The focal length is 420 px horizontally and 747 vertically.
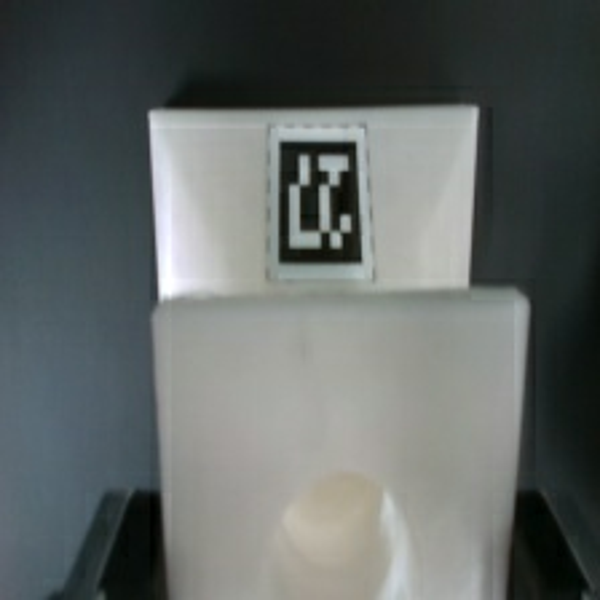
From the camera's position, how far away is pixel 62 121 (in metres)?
0.123

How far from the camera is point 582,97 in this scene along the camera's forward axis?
13.0 cm

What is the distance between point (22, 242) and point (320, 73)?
9.3 cm

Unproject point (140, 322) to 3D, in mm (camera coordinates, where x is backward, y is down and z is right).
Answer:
(-132, 5, -51)

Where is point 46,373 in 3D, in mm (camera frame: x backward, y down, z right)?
(-132, 14, -80)

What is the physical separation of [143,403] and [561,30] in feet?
0.470

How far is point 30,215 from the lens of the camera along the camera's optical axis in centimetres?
12.6

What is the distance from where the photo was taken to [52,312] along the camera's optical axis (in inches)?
5.11

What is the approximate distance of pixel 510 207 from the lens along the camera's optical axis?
133 millimetres

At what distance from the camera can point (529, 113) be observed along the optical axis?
0.129 meters

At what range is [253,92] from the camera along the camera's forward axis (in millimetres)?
123

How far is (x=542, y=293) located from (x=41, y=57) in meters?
0.157

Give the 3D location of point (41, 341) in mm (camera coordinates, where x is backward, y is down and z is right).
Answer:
(-131, 8, -81)

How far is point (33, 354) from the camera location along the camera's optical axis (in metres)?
0.131

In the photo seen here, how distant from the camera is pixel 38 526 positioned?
5.47 inches

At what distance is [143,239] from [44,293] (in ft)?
0.104

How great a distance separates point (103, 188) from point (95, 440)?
0.046 meters
